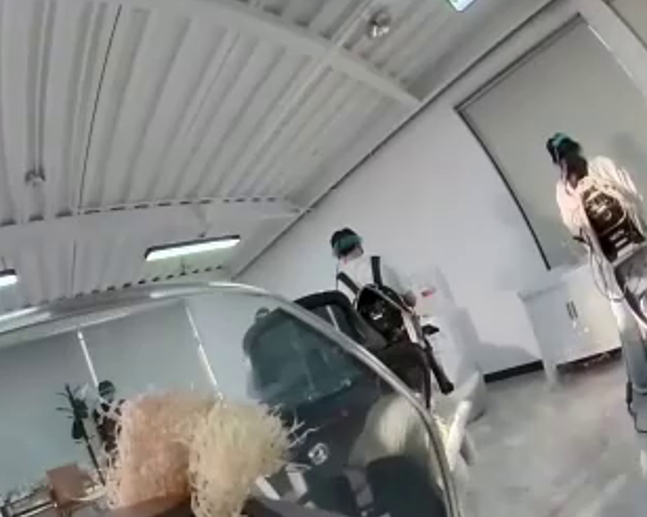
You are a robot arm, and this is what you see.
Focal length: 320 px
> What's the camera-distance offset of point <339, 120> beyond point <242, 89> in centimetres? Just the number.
99
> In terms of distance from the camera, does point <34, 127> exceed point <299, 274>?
No.
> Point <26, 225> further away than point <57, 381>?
No.
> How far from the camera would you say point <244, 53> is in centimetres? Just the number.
201
